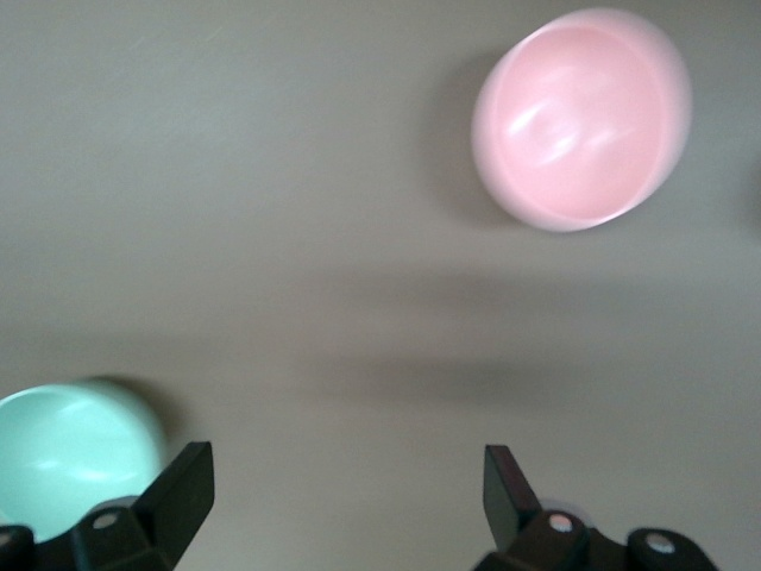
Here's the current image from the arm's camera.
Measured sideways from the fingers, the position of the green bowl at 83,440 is 9.5 in left.
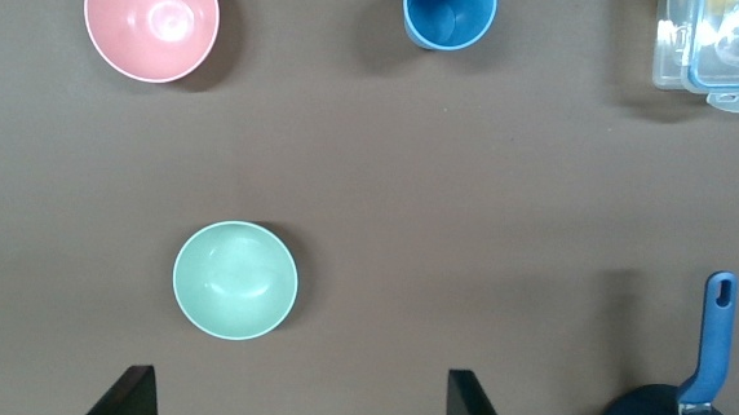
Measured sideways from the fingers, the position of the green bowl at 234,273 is 4.3 in left.
